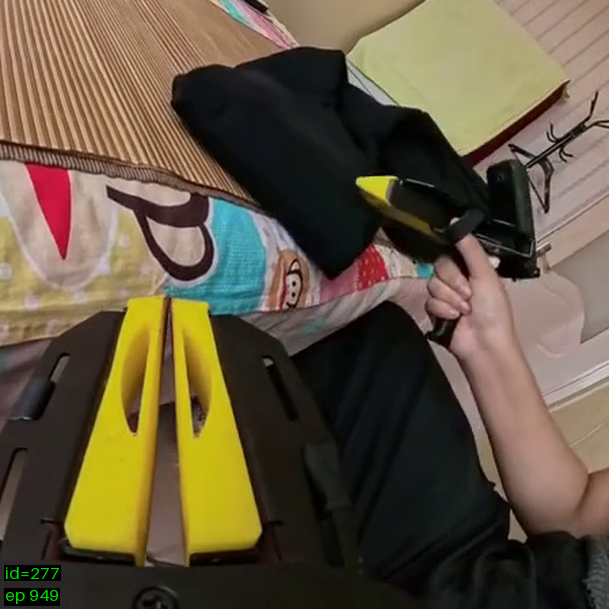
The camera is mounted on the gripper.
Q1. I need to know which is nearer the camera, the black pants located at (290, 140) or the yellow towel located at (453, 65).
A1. The black pants

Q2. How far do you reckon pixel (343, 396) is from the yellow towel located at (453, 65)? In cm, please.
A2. 253.2 cm

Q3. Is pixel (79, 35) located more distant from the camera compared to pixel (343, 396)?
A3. Nope

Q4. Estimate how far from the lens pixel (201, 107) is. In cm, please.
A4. 32.9 cm

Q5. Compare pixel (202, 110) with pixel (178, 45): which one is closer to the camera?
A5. Pixel (202, 110)

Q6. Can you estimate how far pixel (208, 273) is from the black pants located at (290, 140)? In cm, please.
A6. 15.8 cm

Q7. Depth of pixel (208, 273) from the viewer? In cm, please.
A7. 28.7 cm

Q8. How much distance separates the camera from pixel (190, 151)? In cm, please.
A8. 33.6 cm

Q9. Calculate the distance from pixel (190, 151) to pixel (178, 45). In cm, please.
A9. 31.3 cm

